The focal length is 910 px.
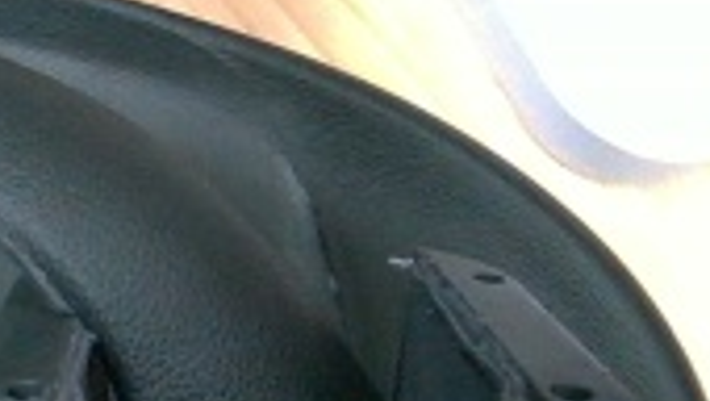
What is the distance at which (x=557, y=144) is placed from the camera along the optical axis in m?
0.17

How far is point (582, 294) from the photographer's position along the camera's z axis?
146 mm

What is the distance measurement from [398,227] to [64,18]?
66 millimetres

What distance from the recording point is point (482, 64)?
179 mm

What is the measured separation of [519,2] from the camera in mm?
172

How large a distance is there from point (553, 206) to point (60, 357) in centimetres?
9.9

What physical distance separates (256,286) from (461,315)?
0.067 ft

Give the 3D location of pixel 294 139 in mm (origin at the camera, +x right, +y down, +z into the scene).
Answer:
(-10, -10, 152)

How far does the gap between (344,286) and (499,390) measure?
6.7 cm

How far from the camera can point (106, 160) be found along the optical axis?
92mm

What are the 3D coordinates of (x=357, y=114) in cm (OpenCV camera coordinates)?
(0.0, -1.4, 15.1)

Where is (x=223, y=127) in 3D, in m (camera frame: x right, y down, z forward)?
(-0.022, -0.012, 0.151)

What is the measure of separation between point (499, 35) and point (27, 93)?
0.329 ft

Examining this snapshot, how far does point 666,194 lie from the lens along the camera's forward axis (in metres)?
0.18

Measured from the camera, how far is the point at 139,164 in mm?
94

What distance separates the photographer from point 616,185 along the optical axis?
17.6cm

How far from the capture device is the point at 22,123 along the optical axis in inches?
3.55

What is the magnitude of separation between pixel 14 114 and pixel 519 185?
8.8 centimetres
